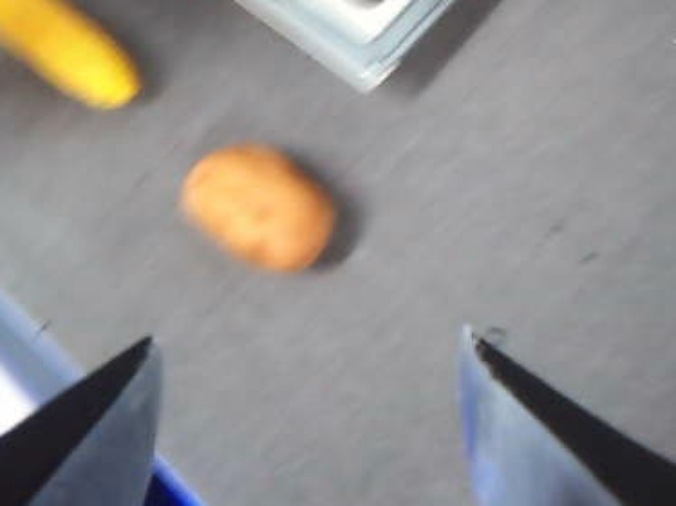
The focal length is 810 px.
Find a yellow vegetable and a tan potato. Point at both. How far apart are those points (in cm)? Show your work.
Yellow vegetable: pixel (24, 13), depth: about 53.8 cm
Tan potato: pixel (250, 197), depth: about 45.3 cm
Difference across the image: about 19.7 cm
Depth difference = 53.8 - 45.3 = 8.5 cm
Straight-line distance = sqrt(difference across the image^2 + depth difference^2) = sqrt(19.7^2 + 8.5^2) = 21.5 cm
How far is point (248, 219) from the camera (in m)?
0.451
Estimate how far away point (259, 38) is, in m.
0.549
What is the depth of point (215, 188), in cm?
46.2
